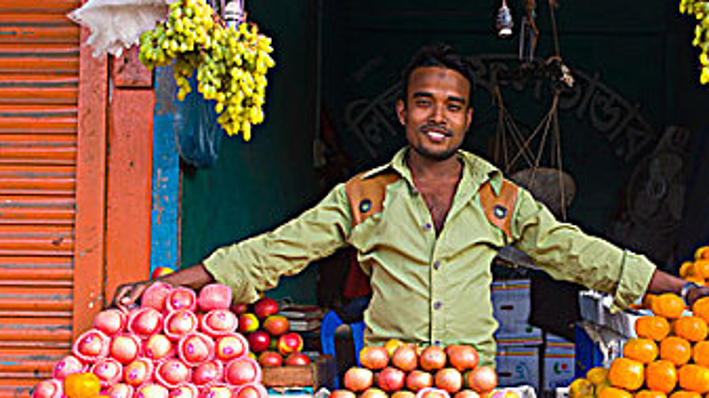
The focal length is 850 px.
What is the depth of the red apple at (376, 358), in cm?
278.3
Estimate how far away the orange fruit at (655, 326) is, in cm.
278.3
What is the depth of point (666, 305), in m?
2.844
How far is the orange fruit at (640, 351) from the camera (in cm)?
268.6
